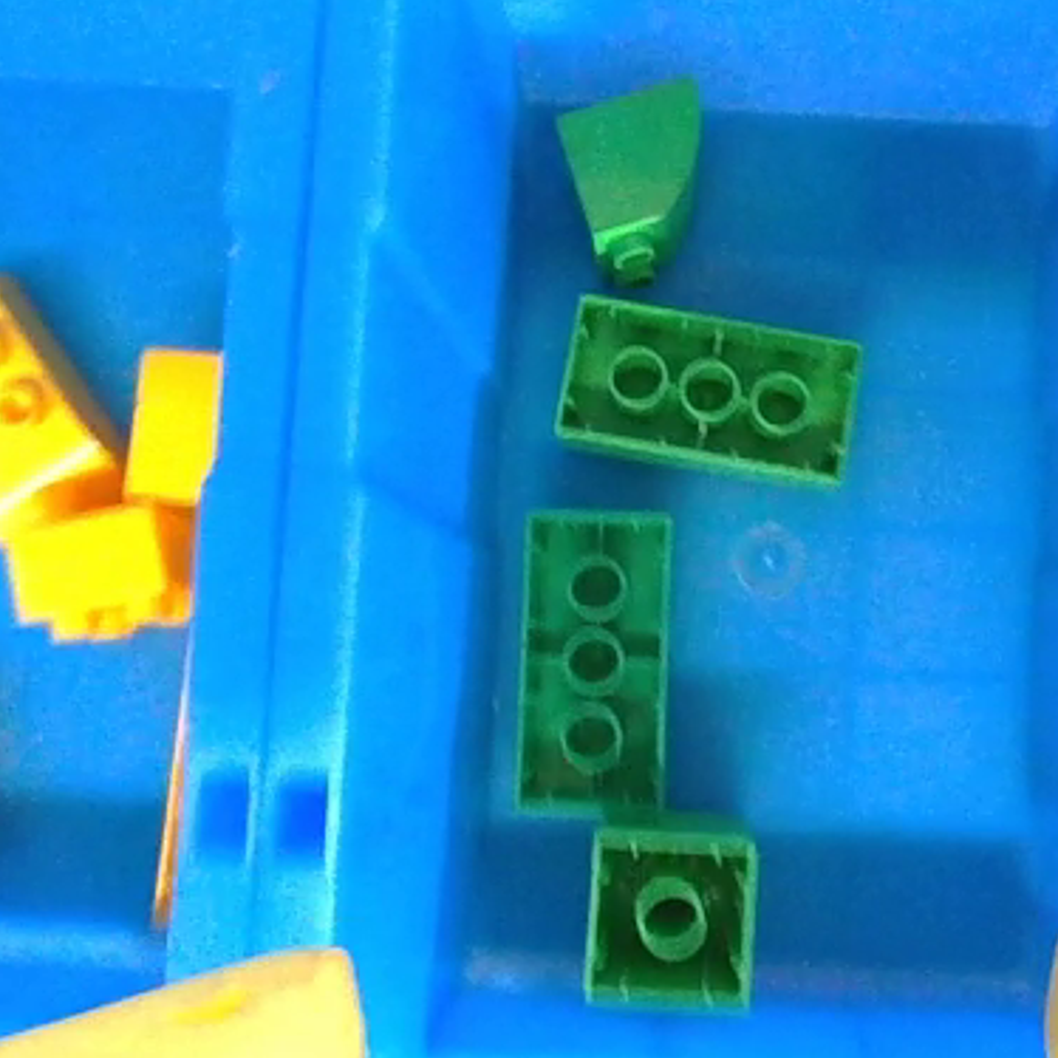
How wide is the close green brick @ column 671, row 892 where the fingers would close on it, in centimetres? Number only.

3.1

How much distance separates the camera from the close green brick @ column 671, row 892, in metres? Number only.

0.213

